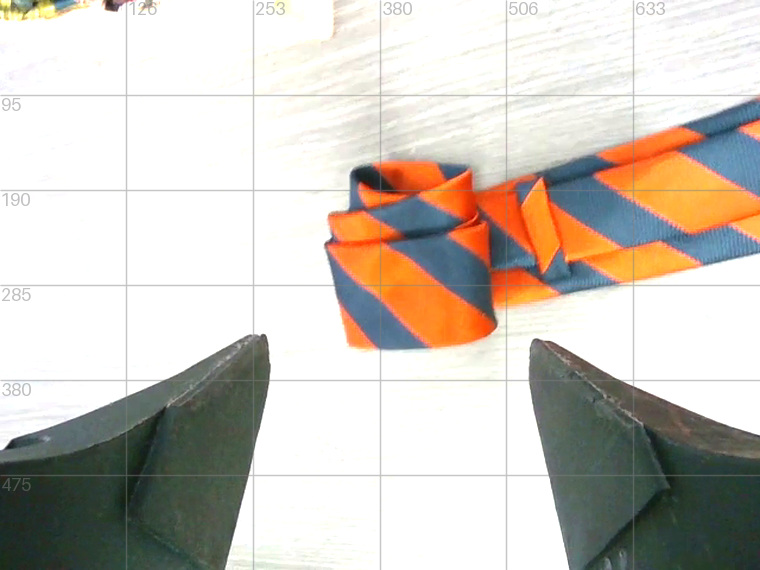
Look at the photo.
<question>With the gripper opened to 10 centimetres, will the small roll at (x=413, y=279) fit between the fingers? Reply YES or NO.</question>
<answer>YES</answer>
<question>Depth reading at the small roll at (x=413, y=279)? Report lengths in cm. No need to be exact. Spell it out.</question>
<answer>twenty-one centimetres</answer>
